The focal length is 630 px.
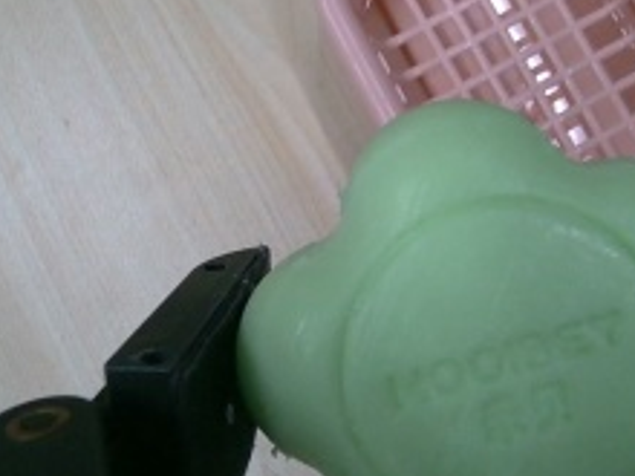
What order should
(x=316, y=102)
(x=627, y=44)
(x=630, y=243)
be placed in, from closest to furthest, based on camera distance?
1. (x=630, y=243)
2. (x=627, y=44)
3. (x=316, y=102)

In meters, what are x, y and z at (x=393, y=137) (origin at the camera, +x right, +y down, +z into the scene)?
(0.009, -0.012, 0.074)

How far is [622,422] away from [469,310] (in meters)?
0.021

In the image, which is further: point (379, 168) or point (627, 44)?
point (627, 44)

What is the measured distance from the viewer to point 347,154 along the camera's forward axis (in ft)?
0.595

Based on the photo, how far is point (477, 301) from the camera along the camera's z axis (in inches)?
2.61

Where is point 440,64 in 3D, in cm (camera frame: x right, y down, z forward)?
(3.3, -4.6, 16.4)

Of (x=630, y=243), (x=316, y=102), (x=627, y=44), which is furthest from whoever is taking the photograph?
(x=316, y=102)

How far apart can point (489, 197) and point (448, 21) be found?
0.113 metres

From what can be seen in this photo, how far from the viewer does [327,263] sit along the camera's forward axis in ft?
0.243

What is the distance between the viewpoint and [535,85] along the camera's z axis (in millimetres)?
160

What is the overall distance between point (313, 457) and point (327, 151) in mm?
119

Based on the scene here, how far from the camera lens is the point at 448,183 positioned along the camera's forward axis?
68 millimetres

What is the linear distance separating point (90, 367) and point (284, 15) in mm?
115

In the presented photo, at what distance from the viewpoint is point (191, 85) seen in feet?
0.620

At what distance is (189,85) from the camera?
7.45 inches

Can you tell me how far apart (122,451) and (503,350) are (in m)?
0.042

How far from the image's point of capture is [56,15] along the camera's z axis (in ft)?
0.642

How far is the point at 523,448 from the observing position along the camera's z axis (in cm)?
6.6

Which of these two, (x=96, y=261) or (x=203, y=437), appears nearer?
(x=203, y=437)

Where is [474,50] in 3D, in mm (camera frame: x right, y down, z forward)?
(42, -50, 163)

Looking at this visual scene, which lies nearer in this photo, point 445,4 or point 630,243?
point 630,243
